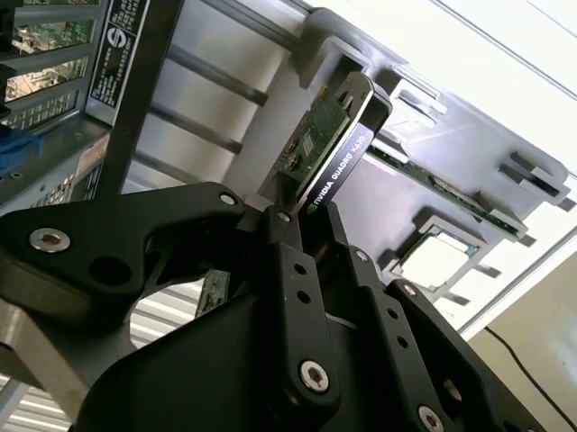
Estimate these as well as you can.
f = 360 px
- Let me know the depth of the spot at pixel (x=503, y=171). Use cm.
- roughly 25.1 centimeters
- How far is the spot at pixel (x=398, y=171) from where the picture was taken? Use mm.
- roughly 225 millimeters
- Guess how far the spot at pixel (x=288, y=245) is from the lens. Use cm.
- roughly 10.7 centimeters
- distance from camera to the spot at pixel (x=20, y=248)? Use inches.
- roughly 2.4 inches
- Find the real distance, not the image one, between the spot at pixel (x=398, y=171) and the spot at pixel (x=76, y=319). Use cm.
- roughly 20.1 centimeters
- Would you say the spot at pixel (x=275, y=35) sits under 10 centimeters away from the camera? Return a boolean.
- false
